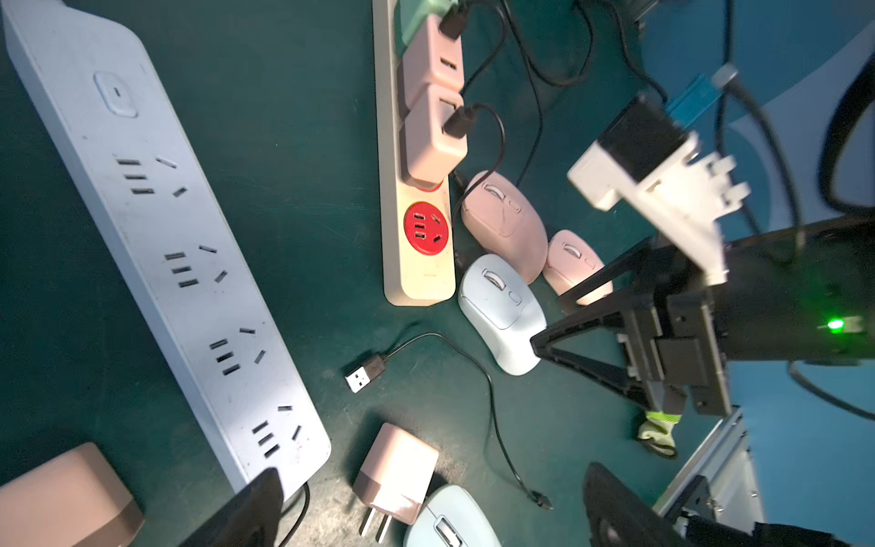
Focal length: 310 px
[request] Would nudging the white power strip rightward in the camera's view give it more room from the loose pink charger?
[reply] no
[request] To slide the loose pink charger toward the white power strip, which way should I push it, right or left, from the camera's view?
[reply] left
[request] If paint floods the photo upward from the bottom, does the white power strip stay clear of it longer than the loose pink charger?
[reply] yes
